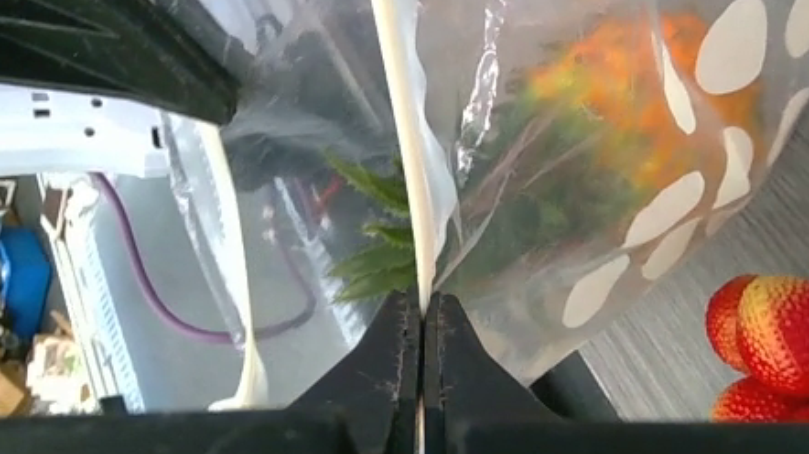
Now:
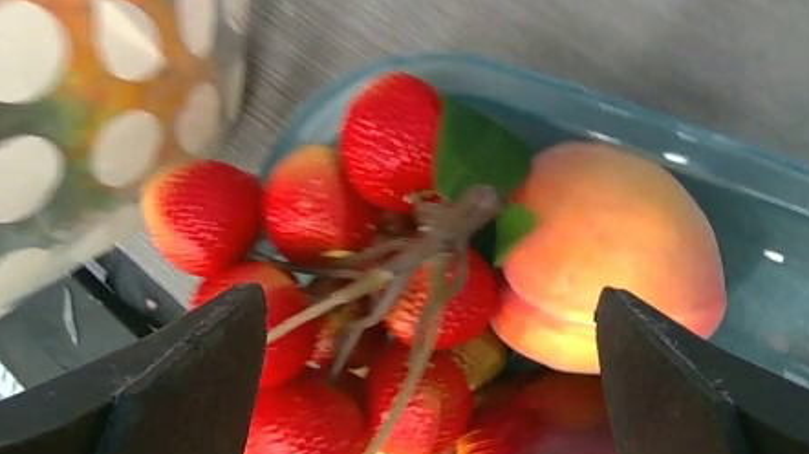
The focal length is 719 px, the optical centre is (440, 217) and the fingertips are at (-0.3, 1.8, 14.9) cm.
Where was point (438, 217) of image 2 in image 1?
out of view
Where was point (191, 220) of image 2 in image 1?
[803, 338]
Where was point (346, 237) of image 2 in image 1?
out of view
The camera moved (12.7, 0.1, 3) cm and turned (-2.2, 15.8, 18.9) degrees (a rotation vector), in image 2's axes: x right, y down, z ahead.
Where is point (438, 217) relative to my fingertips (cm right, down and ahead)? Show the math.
Match in image 1: out of view, so can't triangulate
Depth ≈ 18.8 cm
Right of the camera = (x − centre x) × depth / focal length = (438 − 440) × 18.8 / 719 = -0.1 cm
Down from the camera = (y − centre y) × depth / focal length = (217 − 217) × 18.8 / 719 = 0.0 cm
Offset = (right, down, depth) − fingertips = (-0.1, 0.0, 18.8) − (-0.3, 1.8, 14.9) = (0.2, -1.8, 3.9) cm
Between the fingers? no
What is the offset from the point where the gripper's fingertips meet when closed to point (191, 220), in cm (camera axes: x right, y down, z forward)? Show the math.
Match in image 1: (803, 338)
Lens distortion: small
With the camera's turn undone = (803, 338) rotated by (2.2, -15.8, -18.9) degrees = (595, 219)
Parallax in x = 595 − 191 = 404 px
Pixels from centre = 595 − 440 = 155 px
Depth = (focal length × move right − pixels from centre × move ahead) / parallax = (719 × 12.7 − 155 × 3) / 404 = (9131.3 − 465) / 404 = 8666.3 / 404 = 21.5 cm
Right of the camera = (x − centre x) × depth / focal length = (191 − 440) × 21.5 / 719 = -7.4 cm
Down from the camera = (y − centre y) × depth / focal length = (220 − 217) × 21.5 / 719 = 0.1 cm
Offset = (right, down, depth) − fingertips = (-7.4, 0.1, 21.5) − (-0.3, 1.8, 14.9) = (-7.1, -1.7, 6.6) cm
Between the fingers? no
